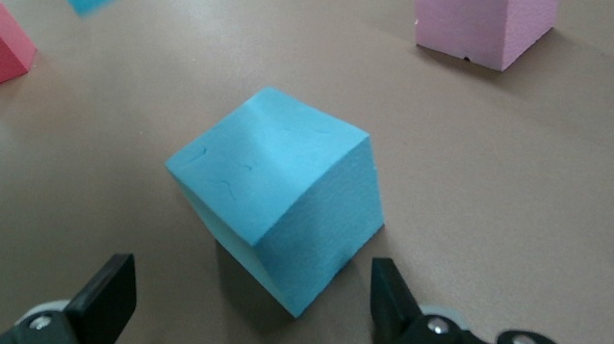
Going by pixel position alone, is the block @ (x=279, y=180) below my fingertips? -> no
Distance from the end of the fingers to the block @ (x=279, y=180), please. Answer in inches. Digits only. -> 1.6
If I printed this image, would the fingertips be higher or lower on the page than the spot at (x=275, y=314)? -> higher
